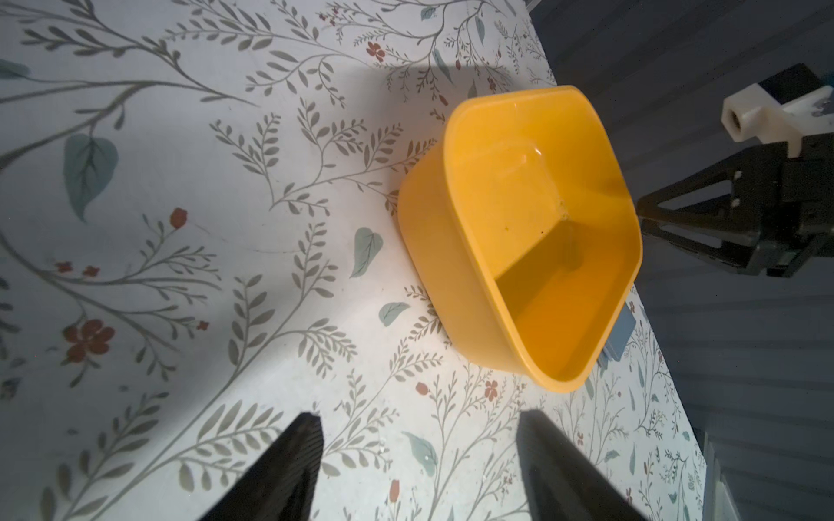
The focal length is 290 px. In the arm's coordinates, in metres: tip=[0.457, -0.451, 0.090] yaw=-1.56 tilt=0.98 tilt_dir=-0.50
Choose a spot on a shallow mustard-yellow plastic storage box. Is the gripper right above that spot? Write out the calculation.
Shallow mustard-yellow plastic storage box: at (519, 226)
Spot straight below the gripper: (337, 406)
Error right in the picture ≈ 0.162 m
Error up in the picture ≈ 0.133 m
Picture right, in the arm's axes = (cos(yaw), sin(yaw)) = (cos(-1.56), sin(-1.56)) = (0.011, -1.000)
Picture up, in the arm's axes = (-sin(yaw), cos(yaw)) = (1.000, 0.011)
Move = error right × picture right + error up × picture up = 0.162 × (0.011, -1.000) + 0.133 × (1.000, 0.011) = (0.135, -0.161) m
Target = tip + move = (0.457, -0.451) + (0.135, -0.161) = (0.592, -0.612) m
Length of the move = √(0.135² + (-0.161)²) = 0.210 m
Lined up (within 0.02 m)? 0.210 ≥ 0.02, so no
